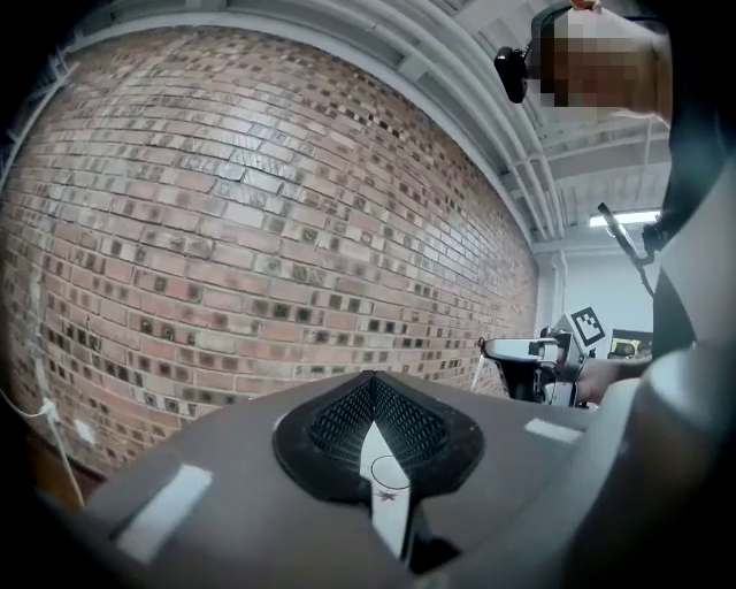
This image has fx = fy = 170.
1. Can you see whether the point at 520,212 or the point at 392,331 is farther from the camera?
The point at 520,212
2. Could you estimate how far the point at 478,214 is from the camera?
About 107.1 cm
3. Relative to the camera, is the point at 422,230 nearer than the point at 336,151? Write 1 for yes and 0 for no.
0
4. Need depth of the point at 245,320 from the camera.
About 42.2 cm
